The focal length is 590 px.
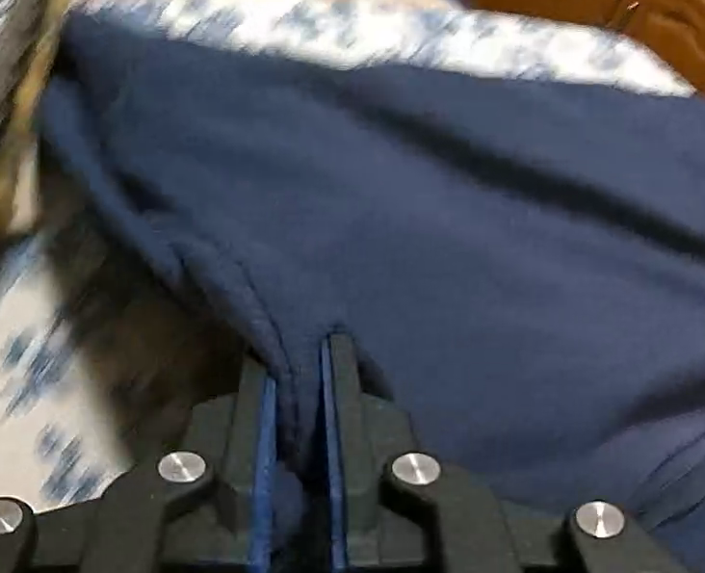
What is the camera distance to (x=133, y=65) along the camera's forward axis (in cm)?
22.7

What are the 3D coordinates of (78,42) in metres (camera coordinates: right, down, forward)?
(-0.116, -0.102, 0.220)

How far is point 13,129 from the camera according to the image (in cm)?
16.3

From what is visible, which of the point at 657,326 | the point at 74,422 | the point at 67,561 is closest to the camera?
the point at 67,561

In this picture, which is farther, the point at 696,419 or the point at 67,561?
the point at 696,419

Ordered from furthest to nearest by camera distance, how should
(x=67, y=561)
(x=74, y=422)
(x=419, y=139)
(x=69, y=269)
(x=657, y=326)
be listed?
(x=419, y=139), (x=657, y=326), (x=69, y=269), (x=74, y=422), (x=67, y=561)

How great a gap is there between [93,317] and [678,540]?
0.699 feet

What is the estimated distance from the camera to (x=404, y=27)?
39.5cm

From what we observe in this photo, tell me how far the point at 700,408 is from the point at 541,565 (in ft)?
0.616

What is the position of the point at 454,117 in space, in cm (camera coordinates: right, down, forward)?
(5.0, -8.1, 28.0)

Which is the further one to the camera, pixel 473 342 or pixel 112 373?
pixel 473 342

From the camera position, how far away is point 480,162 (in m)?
0.273

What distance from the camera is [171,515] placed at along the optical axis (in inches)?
2.88

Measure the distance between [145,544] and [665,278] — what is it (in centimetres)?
26.9

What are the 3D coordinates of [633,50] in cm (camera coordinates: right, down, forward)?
(28.6, -22.5, 51.8)

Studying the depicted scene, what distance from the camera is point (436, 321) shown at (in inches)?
8.28

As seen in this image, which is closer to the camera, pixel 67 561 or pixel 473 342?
pixel 67 561

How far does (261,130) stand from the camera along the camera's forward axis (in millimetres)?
234

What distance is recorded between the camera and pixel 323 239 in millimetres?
216

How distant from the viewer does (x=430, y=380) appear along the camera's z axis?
19.3 centimetres

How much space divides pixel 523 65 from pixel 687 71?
1119 mm

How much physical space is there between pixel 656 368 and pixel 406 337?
0.335ft

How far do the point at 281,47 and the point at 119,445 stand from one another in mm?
258
